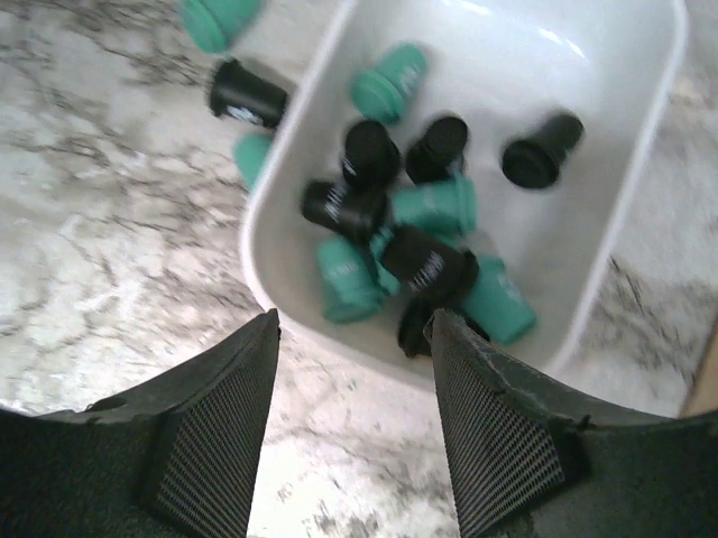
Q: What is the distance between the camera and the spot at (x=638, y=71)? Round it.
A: It's roughly 23 centimetres from the lens.
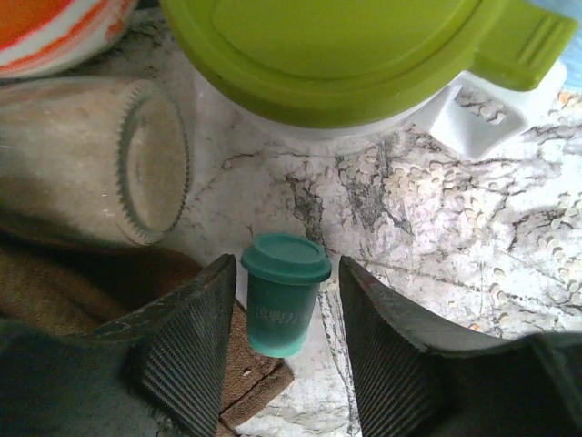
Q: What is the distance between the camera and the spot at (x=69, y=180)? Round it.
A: It's roughly 12 centimetres from the lens.
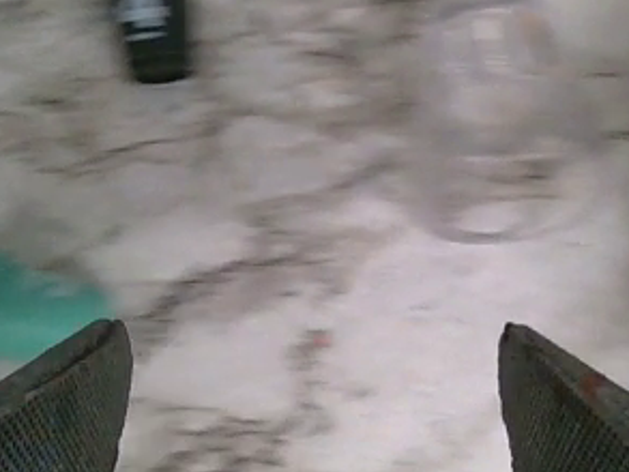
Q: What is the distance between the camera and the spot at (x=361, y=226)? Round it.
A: It's roughly 29 centimetres from the lens.
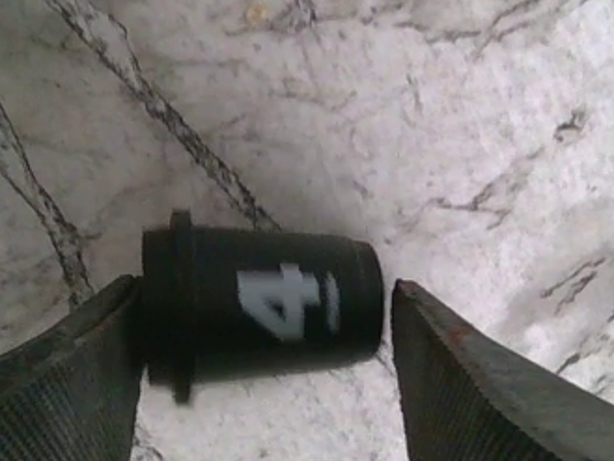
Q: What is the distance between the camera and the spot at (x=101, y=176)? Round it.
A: It's roughly 15 centimetres from the lens.
